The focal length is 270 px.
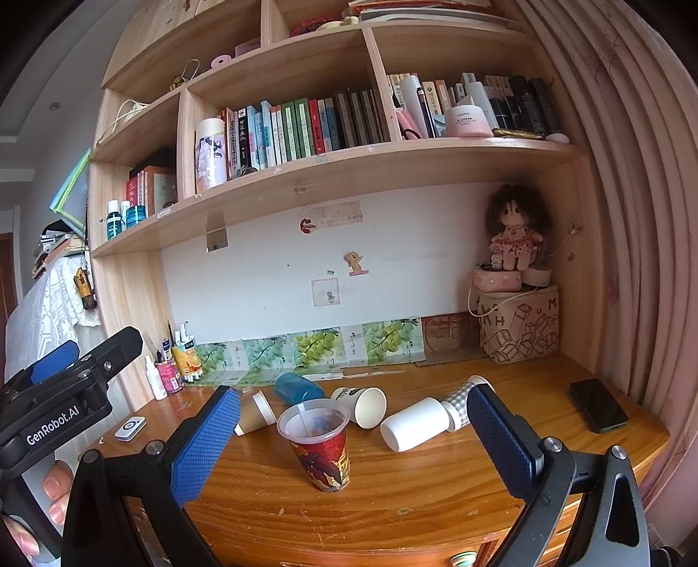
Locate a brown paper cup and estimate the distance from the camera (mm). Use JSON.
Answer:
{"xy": [253, 414], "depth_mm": 434}

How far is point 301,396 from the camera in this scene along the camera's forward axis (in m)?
0.489

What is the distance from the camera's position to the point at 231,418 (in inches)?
3.65

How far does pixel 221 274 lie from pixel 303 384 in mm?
439

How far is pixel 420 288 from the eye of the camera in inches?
27.11

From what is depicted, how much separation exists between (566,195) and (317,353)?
29.50 inches

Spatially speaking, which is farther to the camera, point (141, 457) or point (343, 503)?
point (343, 503)

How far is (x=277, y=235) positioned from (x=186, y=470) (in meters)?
0.701

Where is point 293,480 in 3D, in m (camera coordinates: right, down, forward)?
(-0.082, 0.278, 0.309)

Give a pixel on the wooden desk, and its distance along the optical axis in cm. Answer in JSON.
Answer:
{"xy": [439, 478], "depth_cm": 27.3}

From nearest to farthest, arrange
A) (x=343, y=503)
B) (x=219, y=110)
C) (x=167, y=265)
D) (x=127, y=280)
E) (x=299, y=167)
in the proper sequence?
(x=343, y=503) < (x=299, y=167) < (x=219, y=110) < (x=127, y=280) < (x=167, y=265)

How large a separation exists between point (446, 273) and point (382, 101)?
45.6cm

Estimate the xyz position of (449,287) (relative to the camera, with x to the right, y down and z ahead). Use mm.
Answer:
(260, 9, 679)

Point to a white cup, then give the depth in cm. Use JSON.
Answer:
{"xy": [415, 423], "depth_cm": 34.3}

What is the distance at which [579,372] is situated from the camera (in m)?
0.399

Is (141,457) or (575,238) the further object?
(575,238)

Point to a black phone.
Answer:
(597,405)

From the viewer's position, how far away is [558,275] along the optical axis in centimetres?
50.9

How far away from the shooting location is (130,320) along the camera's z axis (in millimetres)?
600

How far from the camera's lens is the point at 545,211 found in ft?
1.682

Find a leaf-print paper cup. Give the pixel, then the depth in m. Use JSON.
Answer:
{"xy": [362, 405], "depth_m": 0.413}

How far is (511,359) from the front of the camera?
534 mm

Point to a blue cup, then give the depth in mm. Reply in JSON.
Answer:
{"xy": [298, 387], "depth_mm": 508}
